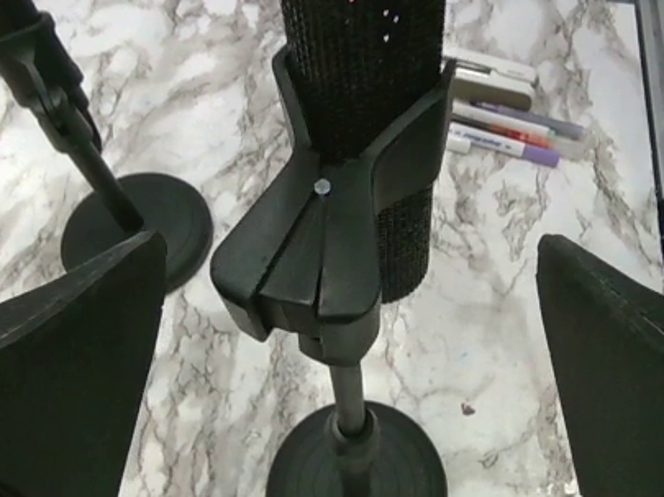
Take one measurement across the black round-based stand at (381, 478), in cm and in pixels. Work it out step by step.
Actual size ≈ 10.6 cm
Edge pixels: (269, 478), (445, 478)
Size in pixels = 445 - 269 = 176 px
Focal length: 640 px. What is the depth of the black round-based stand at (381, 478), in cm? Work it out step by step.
Distance from the camera = focal length × actual size / size in pixels = 640 × 10.6 / 176 = 38.5 cm
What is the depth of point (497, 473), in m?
0.401
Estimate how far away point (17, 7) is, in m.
0.362
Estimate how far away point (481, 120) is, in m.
0.566
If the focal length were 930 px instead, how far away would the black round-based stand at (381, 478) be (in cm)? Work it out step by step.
Distance from the camera = focal length × actual size / size in pixels = 930 × 10.6 / 176 = 56.0 cm
